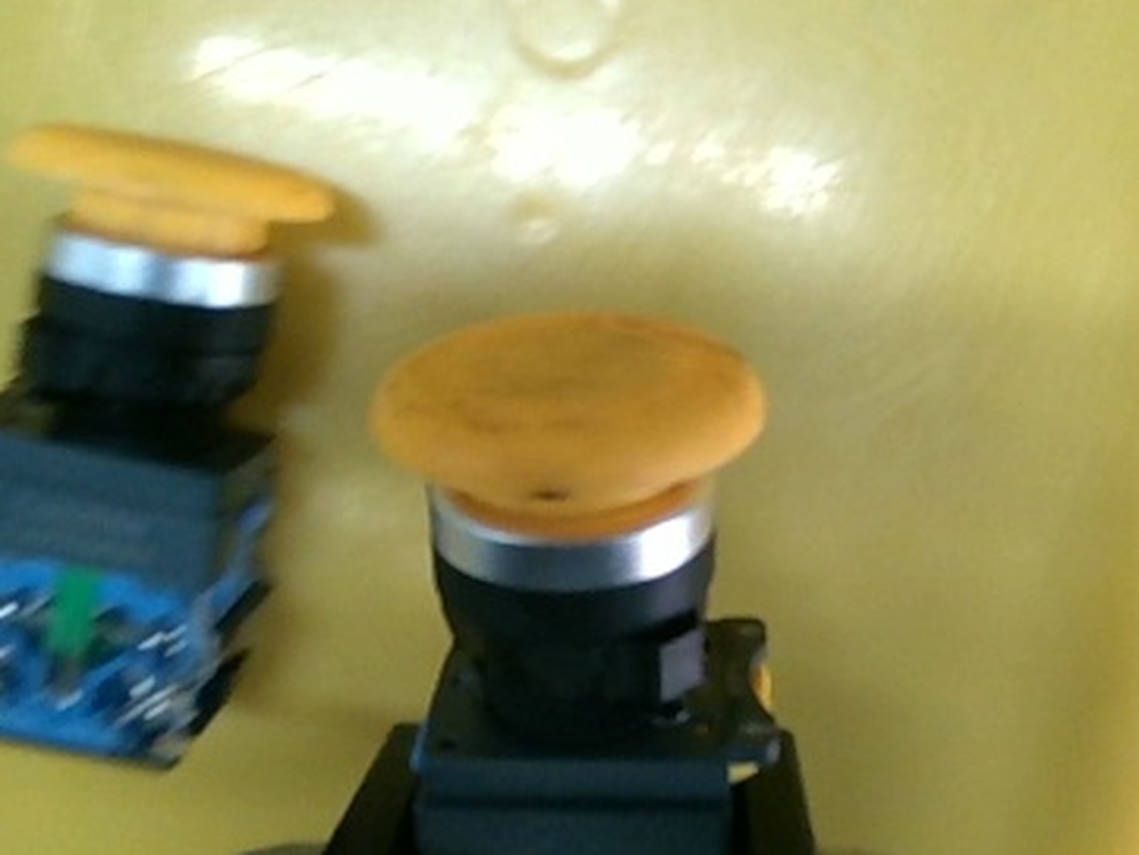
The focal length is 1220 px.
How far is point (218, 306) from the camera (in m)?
0.154
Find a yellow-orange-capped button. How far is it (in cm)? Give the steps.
Pixel: (171, 196)
Edge pixels: (12, 162), (295, 222)
Apparent span = √((295 − 12)² + (222 − 162)²) = 289 px
Actual span ≈ 3.6 cm
Distance from the camera = focal length × actual span / apparent span = 1220 × 3.6 / 289 = 15.2 cm
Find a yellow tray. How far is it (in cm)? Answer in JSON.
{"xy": [1030, 17], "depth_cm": 18.0}
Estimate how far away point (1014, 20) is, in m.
0.180
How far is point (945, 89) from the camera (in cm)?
18.0
